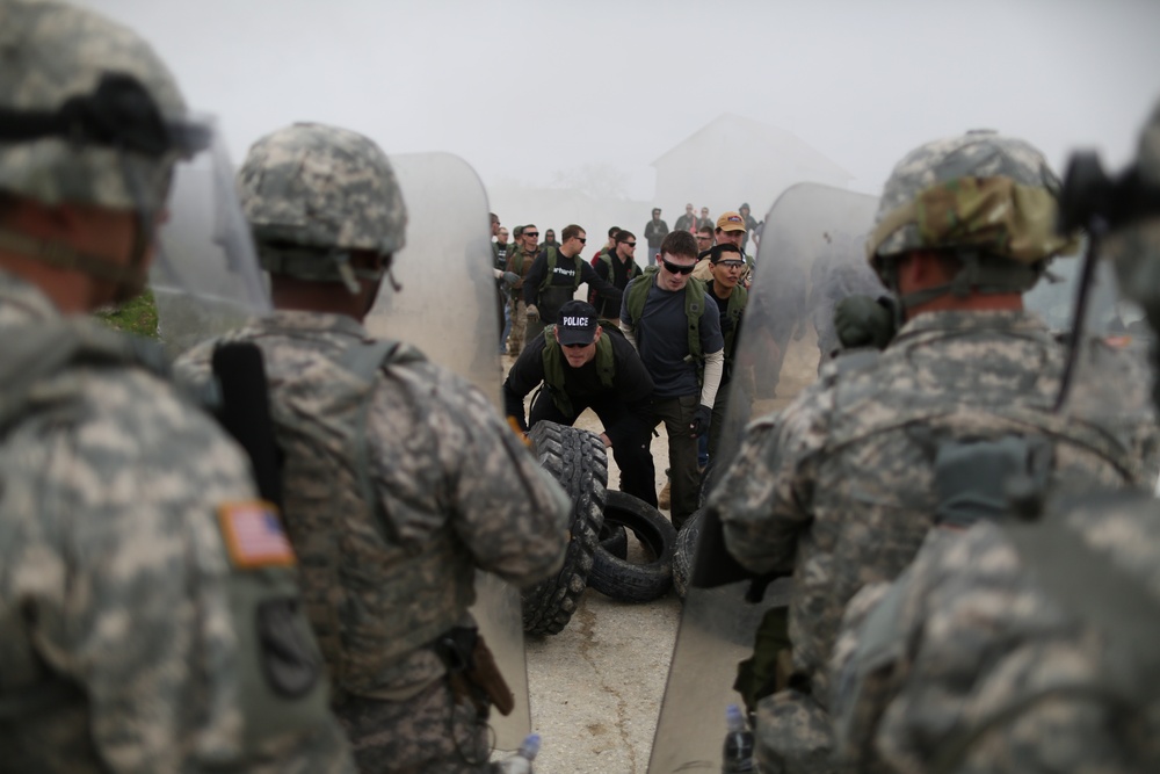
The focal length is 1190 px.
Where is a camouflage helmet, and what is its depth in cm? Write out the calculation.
Pixel: (971, 203)
Endpoints: (878, 205), (1055, 205)
Size in pixels = 1055 − 878 = 177 px
Real size ≈ 25.9 cm
Distance from the camera = focal length × real size / size in pixels = 1190 × 25.9 / 177 = 174.1 cm
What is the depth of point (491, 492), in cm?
172.3
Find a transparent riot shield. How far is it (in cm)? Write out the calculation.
Pixel: (454, 344)
Endpoints: (426, 153), (514, 747)
Size in pixels = √((514 − 426)² + (747 − 153)²) = 600 px
Real size ≈ 112.6 cm
Distance from the camera = focal length × real size / size in pixels = 1190 × 112.6 / 600 = 223.3 cm
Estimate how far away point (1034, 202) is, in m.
1.729
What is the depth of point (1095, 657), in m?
1.118
